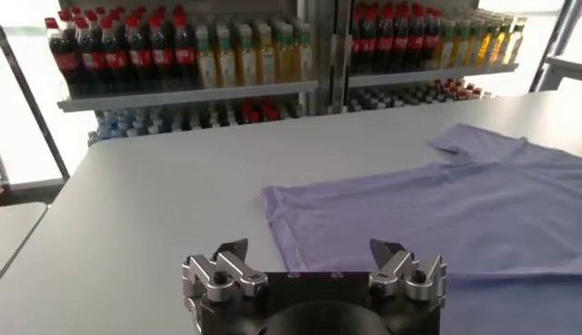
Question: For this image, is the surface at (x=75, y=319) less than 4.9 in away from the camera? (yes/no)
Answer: No

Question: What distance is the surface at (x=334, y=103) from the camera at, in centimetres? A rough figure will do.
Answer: The depth is 111 cm.

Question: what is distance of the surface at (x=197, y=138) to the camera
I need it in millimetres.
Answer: The camera is 568 mm from the surface at (x=197, y=138).

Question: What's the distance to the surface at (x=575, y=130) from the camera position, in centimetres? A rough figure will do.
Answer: I'd estimate 61 cm.

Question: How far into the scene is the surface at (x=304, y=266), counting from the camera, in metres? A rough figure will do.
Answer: Roughly 0.32 m.

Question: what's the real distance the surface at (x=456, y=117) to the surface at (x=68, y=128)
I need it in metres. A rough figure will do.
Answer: 1.58 m

